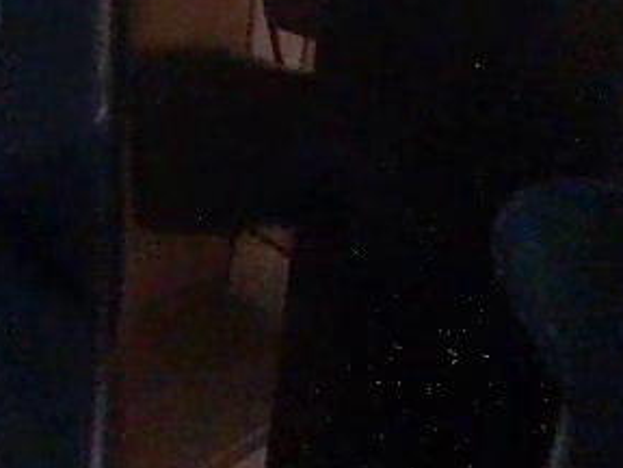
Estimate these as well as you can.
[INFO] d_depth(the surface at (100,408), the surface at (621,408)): 2.8 cm
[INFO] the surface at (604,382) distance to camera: 8.6 cm
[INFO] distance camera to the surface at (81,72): 9.2 cm
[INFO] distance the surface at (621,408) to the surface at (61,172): 6.1 cm
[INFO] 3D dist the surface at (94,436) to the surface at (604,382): 6.3 cm
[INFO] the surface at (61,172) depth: 9.8 cm
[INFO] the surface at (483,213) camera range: 10.4 cm
